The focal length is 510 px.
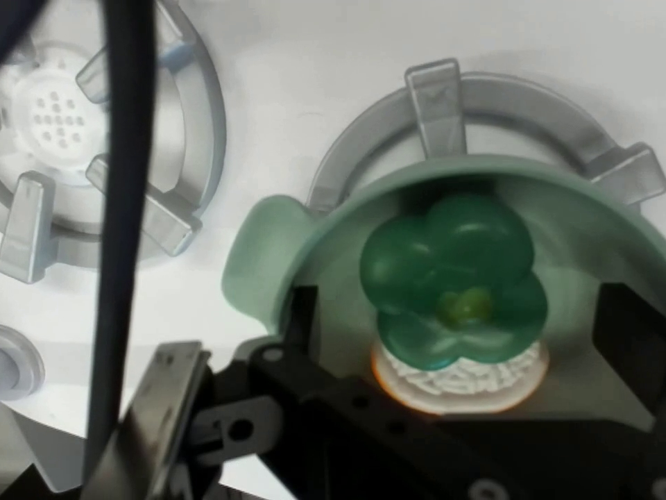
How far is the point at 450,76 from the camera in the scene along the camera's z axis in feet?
0.542

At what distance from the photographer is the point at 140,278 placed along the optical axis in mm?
247

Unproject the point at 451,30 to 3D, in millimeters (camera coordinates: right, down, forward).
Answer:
(43, -80, 183)

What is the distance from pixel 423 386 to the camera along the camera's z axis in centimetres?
15.9

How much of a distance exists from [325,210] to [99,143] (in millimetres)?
95

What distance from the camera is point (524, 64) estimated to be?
0.597ft

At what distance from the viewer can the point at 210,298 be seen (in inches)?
9.61

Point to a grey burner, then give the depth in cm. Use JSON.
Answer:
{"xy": [515, 94], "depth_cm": 17.7}

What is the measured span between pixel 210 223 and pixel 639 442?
0.610ft

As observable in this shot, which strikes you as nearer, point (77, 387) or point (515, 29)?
point (515, 29)

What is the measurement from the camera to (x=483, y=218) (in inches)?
5.13

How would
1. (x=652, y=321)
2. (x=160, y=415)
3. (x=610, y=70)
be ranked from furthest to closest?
1. (x=610, y=70)
2. (x=652, y=321)
3. (x=160, y=415)

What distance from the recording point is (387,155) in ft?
0.645

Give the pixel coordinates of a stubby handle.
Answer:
[264, 260]

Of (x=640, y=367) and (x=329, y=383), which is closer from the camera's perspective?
(x=329, y=383)

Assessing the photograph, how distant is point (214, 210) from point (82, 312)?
9.1 centimetres

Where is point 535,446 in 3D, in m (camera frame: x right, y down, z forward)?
(0.035, 0.034, 0.087)

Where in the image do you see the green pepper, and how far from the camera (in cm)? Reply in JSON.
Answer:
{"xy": [452, 270], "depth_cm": 13.4}

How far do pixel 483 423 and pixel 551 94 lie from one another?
0.426ft

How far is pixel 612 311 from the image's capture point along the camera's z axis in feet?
0.472
